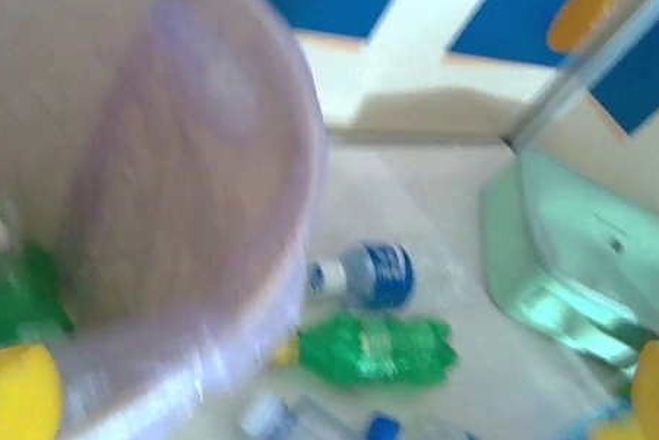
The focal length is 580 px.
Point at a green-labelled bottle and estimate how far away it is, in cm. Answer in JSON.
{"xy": [349, 350], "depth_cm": 45.4}
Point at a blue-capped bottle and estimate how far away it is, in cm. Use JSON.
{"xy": [374, 274], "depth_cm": 51.0}
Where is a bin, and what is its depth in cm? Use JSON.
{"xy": [69, 59], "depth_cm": 30.3}
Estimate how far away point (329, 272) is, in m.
0.506
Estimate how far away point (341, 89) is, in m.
0.695
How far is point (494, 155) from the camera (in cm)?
86.7
